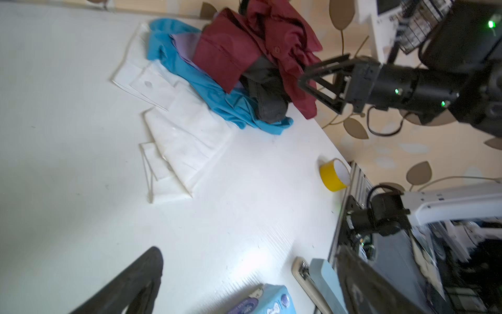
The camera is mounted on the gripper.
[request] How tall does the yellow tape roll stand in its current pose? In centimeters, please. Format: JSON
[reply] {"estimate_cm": 4.6}
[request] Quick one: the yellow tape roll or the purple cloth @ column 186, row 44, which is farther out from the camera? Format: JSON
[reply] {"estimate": "yellow tape roll"}
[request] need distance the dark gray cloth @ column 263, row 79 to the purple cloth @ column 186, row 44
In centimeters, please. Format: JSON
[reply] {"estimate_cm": 19.5}
